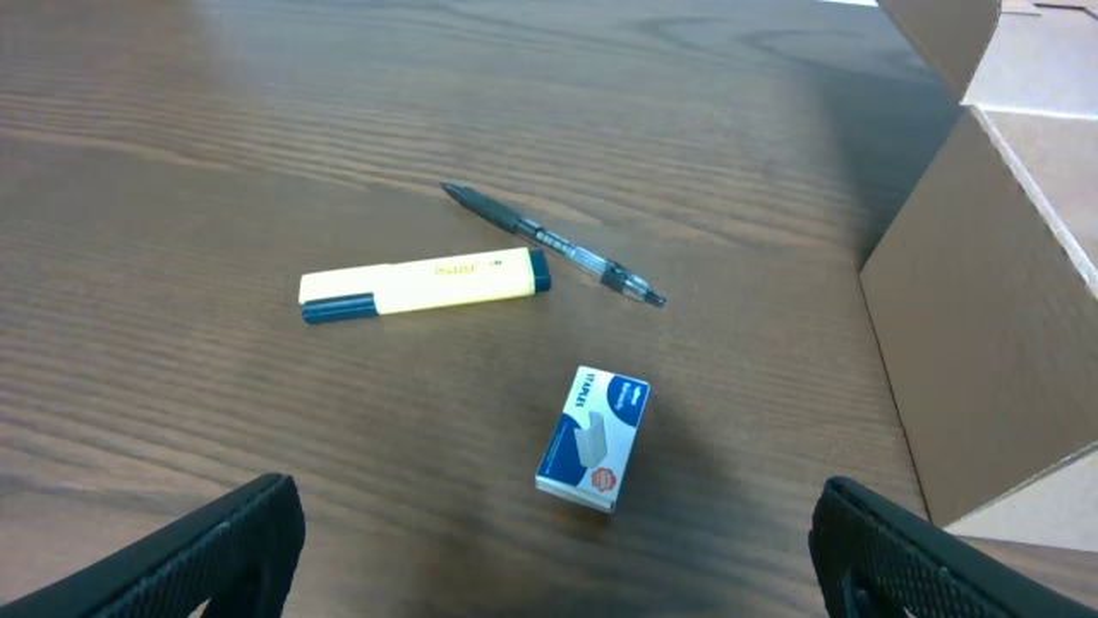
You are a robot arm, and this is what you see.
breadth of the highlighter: 2.3 centimeters
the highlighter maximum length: 11.6 centimeters
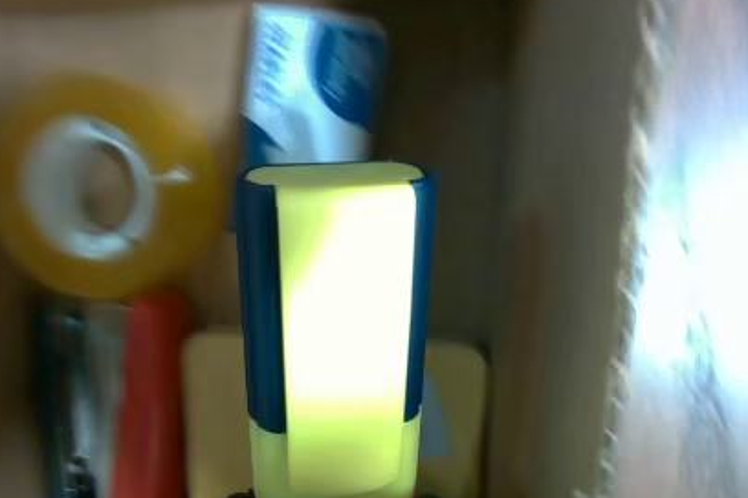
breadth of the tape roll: 5.7 centimeters
